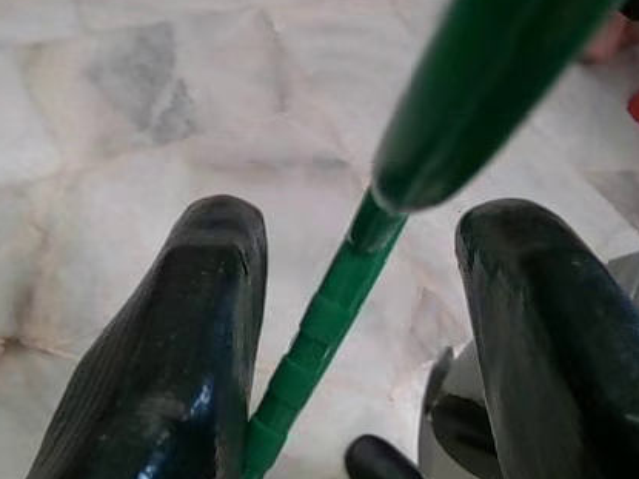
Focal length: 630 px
The spot at pixel (516, 80) is how far from the camera, in millimetres? Roughly is fine.
The spot at pixel (516, 80) sits about 56 mm away.
Give me the range from the camera to the spot at pixel (37, 259). (in millimetres) Roughly is fine.
Its depth is about 811 mm.
Is the spot at pixel (548, 316) less than 50 mm away from where the picture was taken? (Y/N)
N
which one is more distant the spot at pixel (287, 370) or the spot at pixel (317, 105)
It would be the spot at pixel (317, 105).
Camera distance of the spot at pixel (461, 236), in millimetres? Roughly is fine.
It's about 100 mm away.
Estimate how far from the lens the spot at pixel (521, 207) is. (in millimetres) Roughly is fine.
96 mm or so.
